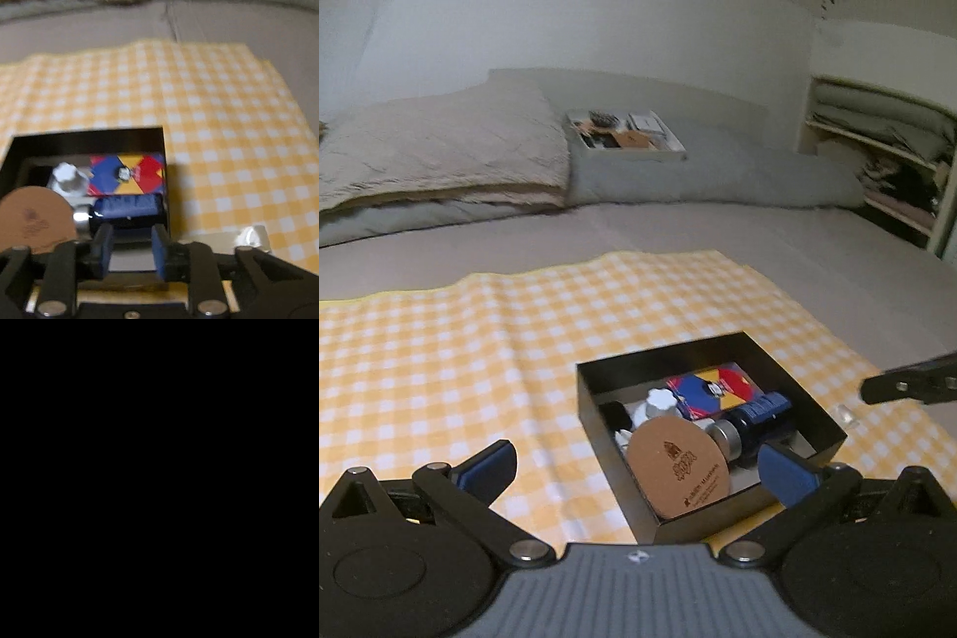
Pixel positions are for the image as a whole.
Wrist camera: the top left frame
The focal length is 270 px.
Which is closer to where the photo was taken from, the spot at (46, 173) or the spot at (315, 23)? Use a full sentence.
In this photo, of the spot at (46, 173) and the spot at (315, 23), the one closer to the camera is the spot at (46, 173).
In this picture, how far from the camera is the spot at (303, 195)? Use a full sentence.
As far as I can tell, the spot at (303, 195) is 33.5 cm from the camera.
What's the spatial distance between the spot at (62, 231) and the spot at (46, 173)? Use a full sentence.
The real-world distance between the spot at (62, 231) and the spot at (46, 173) is approximately 11.0 cm.
